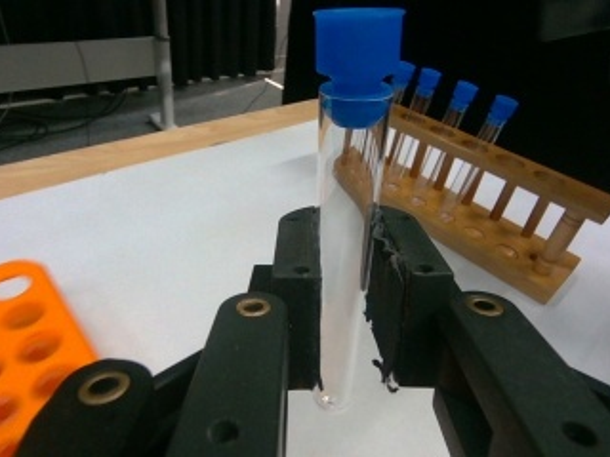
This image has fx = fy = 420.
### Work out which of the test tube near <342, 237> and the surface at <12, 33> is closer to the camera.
test tube near <342, 237>

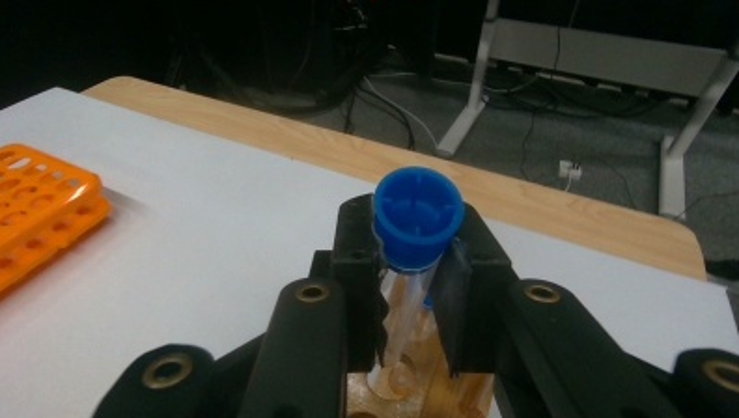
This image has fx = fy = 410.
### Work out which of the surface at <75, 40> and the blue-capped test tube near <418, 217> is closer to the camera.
blue-capped test tube near <418, 217>

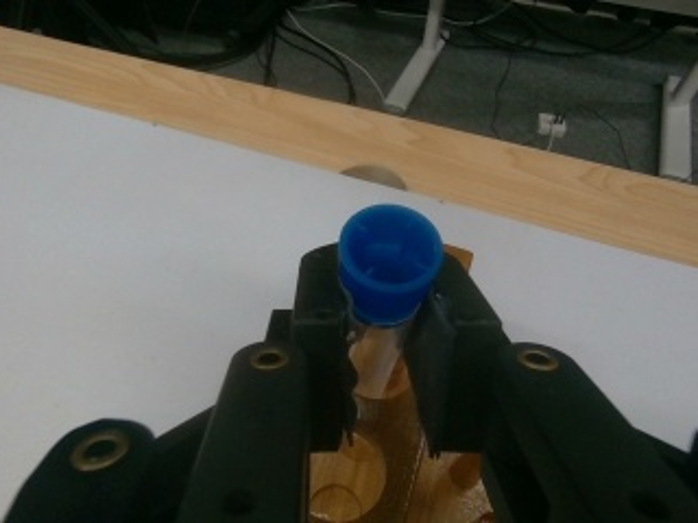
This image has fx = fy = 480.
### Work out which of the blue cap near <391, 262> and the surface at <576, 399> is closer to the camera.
surface at <576, 399>

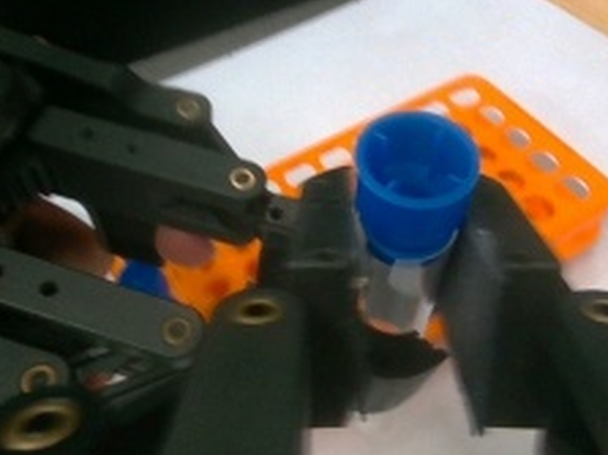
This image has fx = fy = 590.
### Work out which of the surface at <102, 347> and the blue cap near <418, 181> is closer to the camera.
blue cap near <418, 181>

